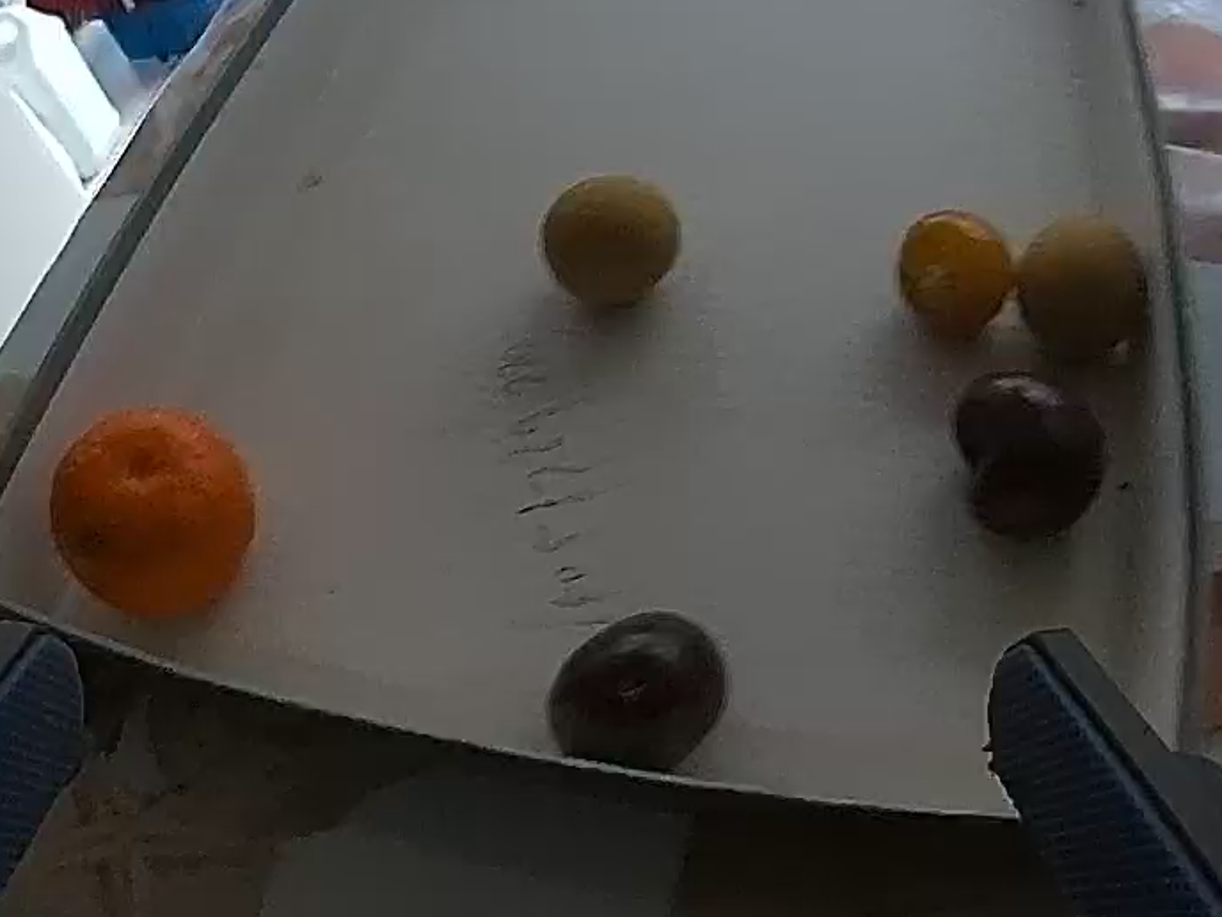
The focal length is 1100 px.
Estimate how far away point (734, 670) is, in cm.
17.3
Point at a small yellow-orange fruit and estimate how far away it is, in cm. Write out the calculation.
Position in the image: (956, 269)
Edges: (955, 212), (955, 340)
Size in the image = 340 - 212 = 128 px
Real size ≈ 2.4 cm
Depth = focal length × real size / size in the image = 1100 × 2.4 / 128 = 20.6 cm
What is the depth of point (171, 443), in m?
0.19
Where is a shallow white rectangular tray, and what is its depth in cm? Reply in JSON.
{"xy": [748, 96], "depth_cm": 25.8}
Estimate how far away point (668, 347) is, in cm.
21.7
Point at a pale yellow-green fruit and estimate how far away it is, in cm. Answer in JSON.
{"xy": [1080, 283], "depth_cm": 18.0}
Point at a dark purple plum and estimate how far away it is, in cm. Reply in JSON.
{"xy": [638, 688], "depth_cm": 15.4}
